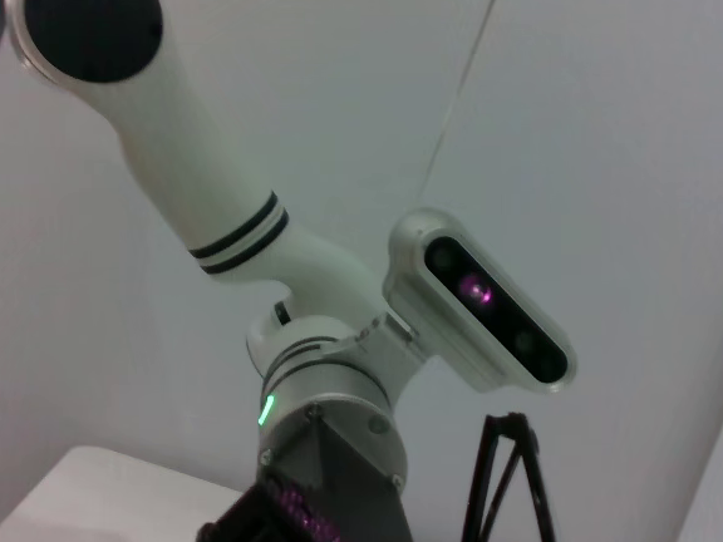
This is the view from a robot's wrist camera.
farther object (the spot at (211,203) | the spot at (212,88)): the spot at (212,88)
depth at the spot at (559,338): 302 millimetres
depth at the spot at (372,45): 688 millimetres
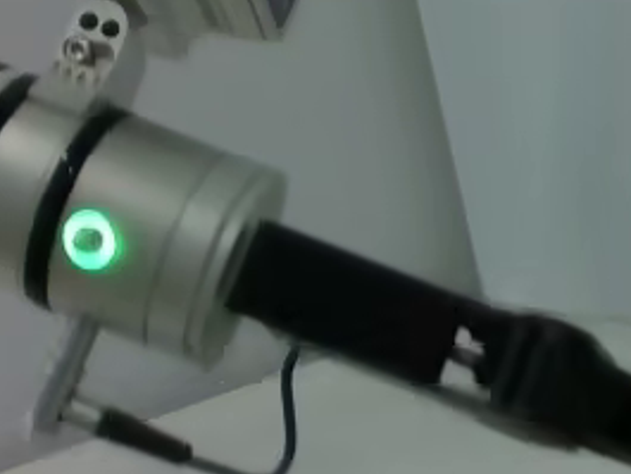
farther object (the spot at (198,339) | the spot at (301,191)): the spot at (301,191)
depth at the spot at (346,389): 849 millimetres
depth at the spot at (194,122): 892 millimetres
